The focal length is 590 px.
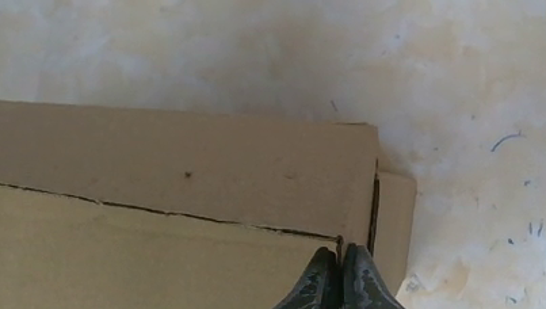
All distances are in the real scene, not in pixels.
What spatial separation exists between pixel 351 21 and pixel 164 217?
0.220 m

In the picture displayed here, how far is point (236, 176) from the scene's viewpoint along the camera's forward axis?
18.2cm

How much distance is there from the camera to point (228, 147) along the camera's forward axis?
7.52 inches

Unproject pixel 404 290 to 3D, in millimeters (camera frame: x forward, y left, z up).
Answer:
(342, -79, -82)

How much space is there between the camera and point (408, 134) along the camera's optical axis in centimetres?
34.5

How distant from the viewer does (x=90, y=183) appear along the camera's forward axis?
0.190 m

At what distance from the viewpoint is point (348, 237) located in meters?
0.165

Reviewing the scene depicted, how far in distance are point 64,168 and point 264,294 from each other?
0.076 metres

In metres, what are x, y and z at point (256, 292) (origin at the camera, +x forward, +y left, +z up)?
(0.174, 0.004, -0.041)

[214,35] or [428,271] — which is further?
[214,35]

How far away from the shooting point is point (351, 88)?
35.7cm

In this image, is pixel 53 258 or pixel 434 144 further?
pixel 434 144

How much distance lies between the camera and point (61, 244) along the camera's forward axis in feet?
0.635

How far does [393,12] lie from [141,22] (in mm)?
164

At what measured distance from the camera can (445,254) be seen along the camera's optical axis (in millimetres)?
336

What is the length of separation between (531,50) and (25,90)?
12.99 inches

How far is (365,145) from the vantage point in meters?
0.183

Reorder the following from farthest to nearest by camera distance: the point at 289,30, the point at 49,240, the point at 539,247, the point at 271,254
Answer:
the point at 289,30, the point at 539,247, the point at 49,240, the point at 271,254

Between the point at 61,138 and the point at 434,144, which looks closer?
the point at 61,138

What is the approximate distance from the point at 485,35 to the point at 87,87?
25.8 centimetres

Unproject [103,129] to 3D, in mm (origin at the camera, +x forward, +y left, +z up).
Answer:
(206, 56, 8)

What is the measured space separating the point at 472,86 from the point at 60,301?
0.247 meters

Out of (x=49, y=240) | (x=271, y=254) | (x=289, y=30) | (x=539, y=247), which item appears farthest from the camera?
(x=289, y=30)
